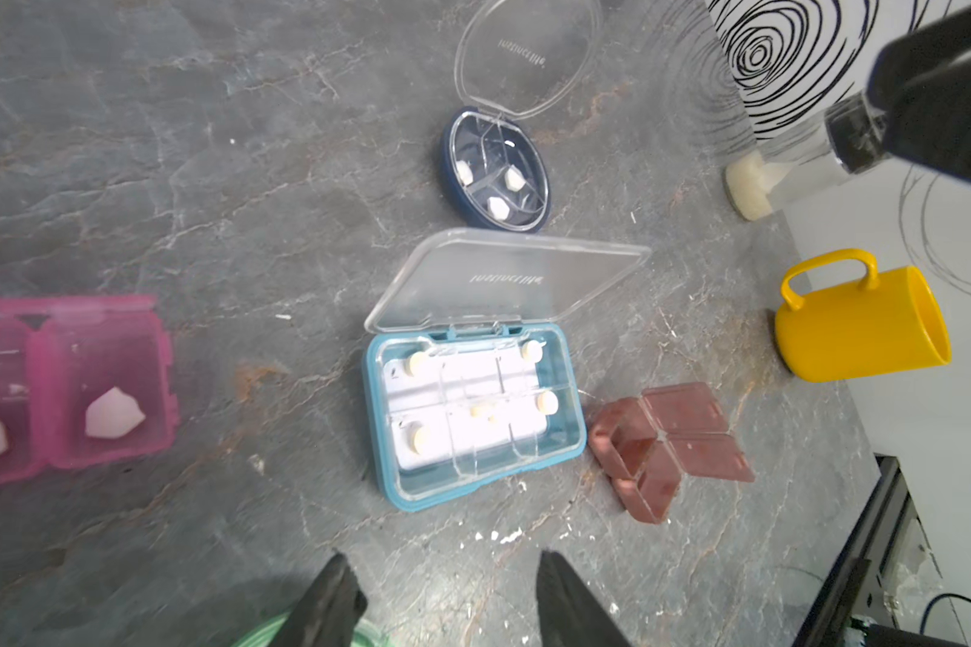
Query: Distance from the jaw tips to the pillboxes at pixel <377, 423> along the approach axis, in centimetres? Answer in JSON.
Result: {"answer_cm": 6}
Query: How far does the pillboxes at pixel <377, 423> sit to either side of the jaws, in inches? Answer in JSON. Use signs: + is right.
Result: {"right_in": -1}
